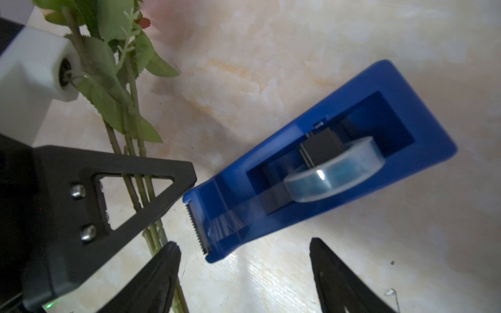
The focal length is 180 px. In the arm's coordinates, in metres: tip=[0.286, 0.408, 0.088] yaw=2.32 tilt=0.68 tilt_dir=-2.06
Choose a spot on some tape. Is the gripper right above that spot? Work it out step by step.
Tape: at (333, 173)
Spot straight below the gripper: (250, 243)
Error right in the picture: about 0.046 m
Error up in the picture: about 0.039 m
Picture right, in the arm's axes = (cos(yaw), sin(yaw)) = (cos(2.32), sin(2.32)) = (-0.681, 0.732)
Picture up, in the arm's axes = (-sin(yaw), cos(yaw)) = (-0.732, -0.681)
Move = error right * picture right + error up * picture up = 0.046 * (-0.681, 0.732) + 0.039 * (-0.732, -0.681) = (-0.060, 0.007) m
New position = tip + move = (0.286, 0.408) + (-0.060, 0.007) = (0.226, 0.415) m
Length of the move = sqrt((-0.060)^2 + 0.007^2) = 0.060 m
Lined up (within 0.02 m)? 0.060 >= 0.02, so no
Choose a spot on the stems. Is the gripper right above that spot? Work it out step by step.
Stems: at (141, 144)
Spot straight below the gripper: (250, 243)
Error right in the picture: about -0.083 m
Error up in the picture: about 0.059 m
Picture right, in the arm's axes = (cos(yaw), sin(yaw)) = (cos(2.32), sin(2.32)) = (-0.681, 0.732)
Picture up, in the arm's axes = (-sin(yaw), cos(yaw)) = (-0.732, -0.681)
Move = error right * picture right + error up * picture up = -0.083 * (-0.681, 0.732) + 0.059 * (-0.732, -0.681) = (0.013, -0.101) m
New position = tip + move = (0.286, 0.408) + (0.013, -0.101) = (0.299, 0.307) m
Length of the move = sqrt(0.013^2 + (-0.101)^2) = 0.102 m
Lined up (within 0.02 m)? 0.102 >= 0.02, so no
